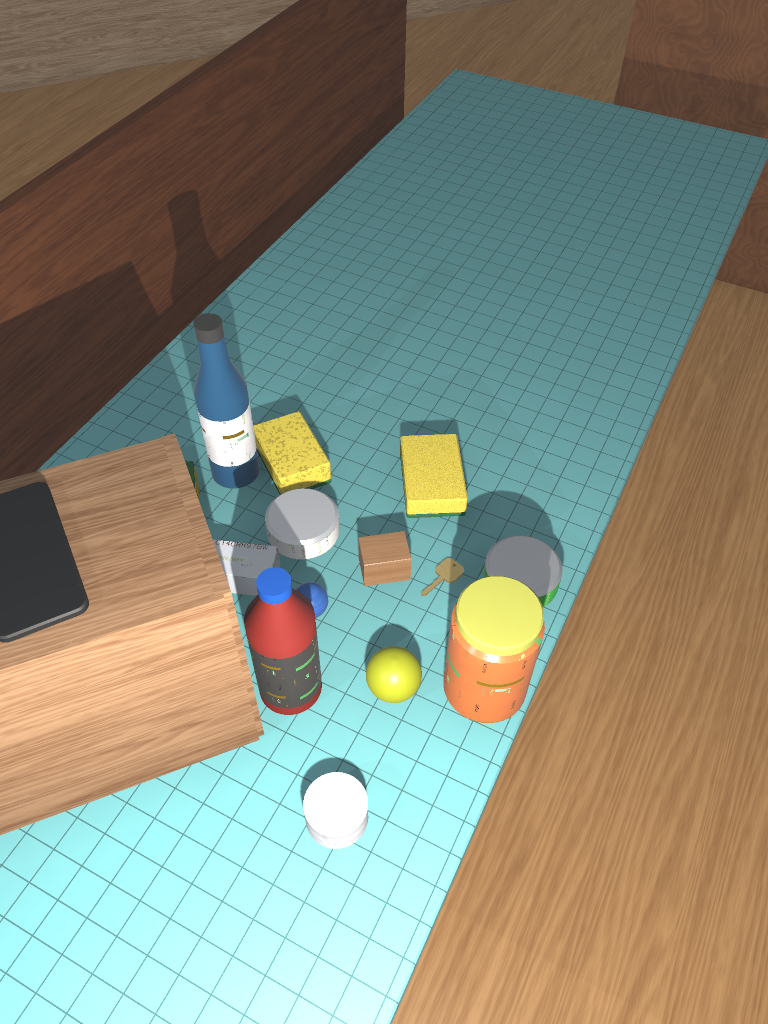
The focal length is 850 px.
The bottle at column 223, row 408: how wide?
5.7 cm
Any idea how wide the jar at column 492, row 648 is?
8.1 cm
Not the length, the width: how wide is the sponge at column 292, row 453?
7.0 cm
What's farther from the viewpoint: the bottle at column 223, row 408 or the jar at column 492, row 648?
the bottle
